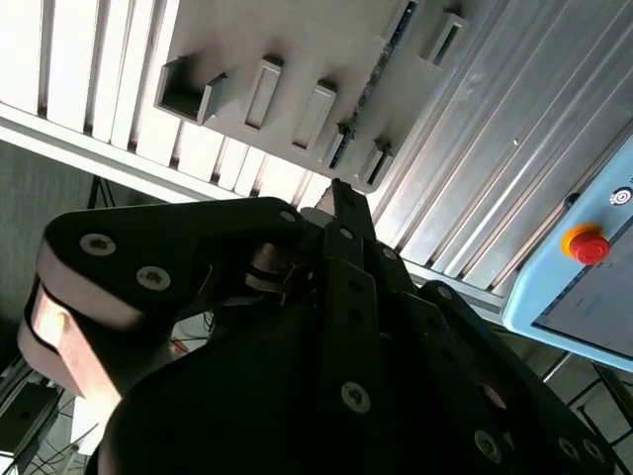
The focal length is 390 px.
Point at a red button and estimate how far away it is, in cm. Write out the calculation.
Position in the image: (589, 246)
Edges: (574, 226), (593, 264)
Span in the image = √((593 - 574)² + (264 - 226)²) = 42 px
Real span ≈ 3.7 cm
Distance from the camera = focal length × real span / span in the image = 390 × 3.7 / 42 = 34.4 cm
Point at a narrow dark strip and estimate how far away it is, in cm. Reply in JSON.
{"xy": [381, 63], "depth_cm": 30.9}
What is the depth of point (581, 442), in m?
0.085
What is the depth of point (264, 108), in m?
0.324
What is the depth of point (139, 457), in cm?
5.2
